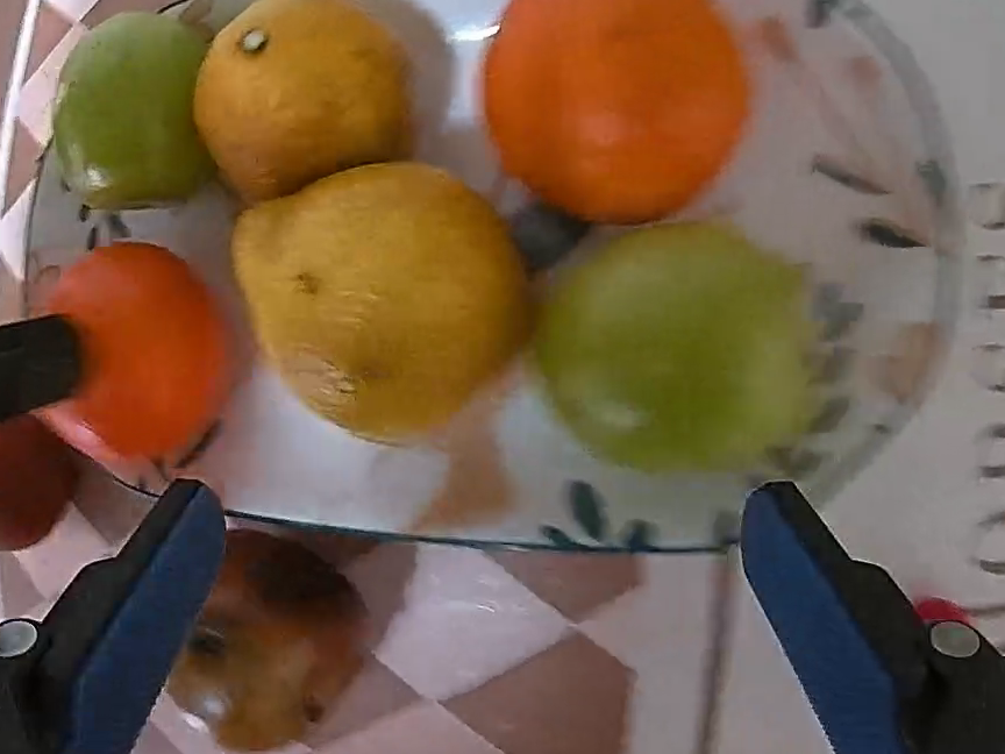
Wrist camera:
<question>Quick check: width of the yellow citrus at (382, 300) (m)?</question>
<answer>0.058 meters</answer>
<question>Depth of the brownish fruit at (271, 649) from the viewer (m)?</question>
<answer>0.150 meters</answer>
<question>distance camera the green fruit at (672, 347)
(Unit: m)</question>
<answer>0.134 meters</answer>
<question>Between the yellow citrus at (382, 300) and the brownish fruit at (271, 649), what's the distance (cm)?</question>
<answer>8.9 centimeters</answer>
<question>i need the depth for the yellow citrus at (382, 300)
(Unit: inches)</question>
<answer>5.4 inches</answer>
